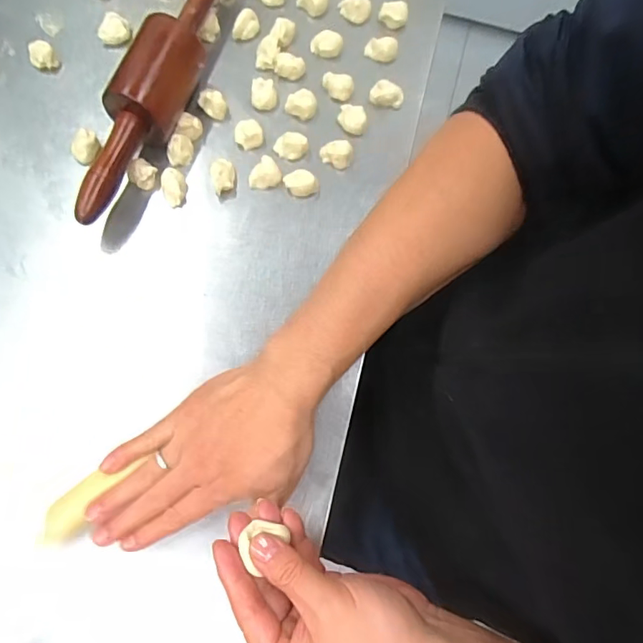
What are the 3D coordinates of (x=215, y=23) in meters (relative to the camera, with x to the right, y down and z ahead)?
(-0.106, -0.288, 0.511)

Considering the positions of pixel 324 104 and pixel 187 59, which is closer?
pixel 187 59

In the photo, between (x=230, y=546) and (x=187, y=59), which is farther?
(x=187, y=59)

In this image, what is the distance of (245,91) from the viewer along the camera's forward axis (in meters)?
0.500

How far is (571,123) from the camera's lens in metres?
0.298

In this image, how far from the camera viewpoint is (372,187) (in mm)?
473

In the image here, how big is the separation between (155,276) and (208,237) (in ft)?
0.194

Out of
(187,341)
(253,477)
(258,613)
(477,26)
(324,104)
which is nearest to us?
(258,613)

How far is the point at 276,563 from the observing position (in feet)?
0.917

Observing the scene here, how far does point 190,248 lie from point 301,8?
0.280 metres

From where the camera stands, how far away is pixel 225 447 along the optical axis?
337 millimetres

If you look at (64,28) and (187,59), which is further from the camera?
(64,28)

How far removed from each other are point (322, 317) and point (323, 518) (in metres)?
0.169

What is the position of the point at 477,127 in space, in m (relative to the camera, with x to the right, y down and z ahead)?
(0.099, -0.121, 0.335)

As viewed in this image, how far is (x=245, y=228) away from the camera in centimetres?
45.4

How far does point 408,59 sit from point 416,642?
50.3 cm

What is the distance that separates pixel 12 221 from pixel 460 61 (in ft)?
5.178

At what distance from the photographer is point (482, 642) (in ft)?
0.941

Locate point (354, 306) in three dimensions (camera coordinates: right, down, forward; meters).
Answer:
(0.021, -0.008, 0.336)

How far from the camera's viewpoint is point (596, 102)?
28.6 cm

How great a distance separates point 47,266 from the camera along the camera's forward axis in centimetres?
43.5

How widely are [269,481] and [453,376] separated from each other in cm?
14.4

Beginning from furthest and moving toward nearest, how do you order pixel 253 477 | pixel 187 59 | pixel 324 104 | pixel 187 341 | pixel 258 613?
pixel 324 104, pixel 187 59, pixel 187 341, pixel 253 477, pixel 258 613
